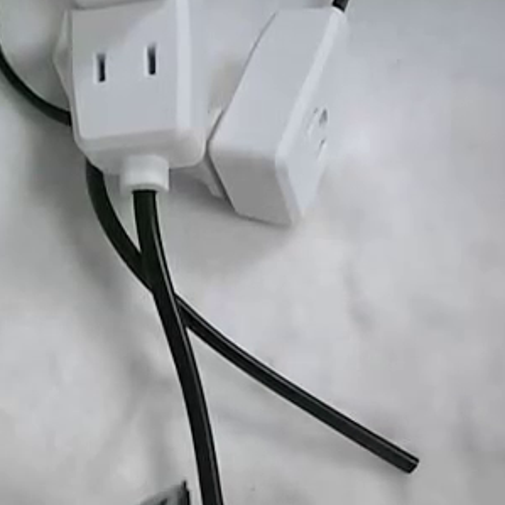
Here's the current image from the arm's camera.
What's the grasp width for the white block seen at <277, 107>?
0.9 inches
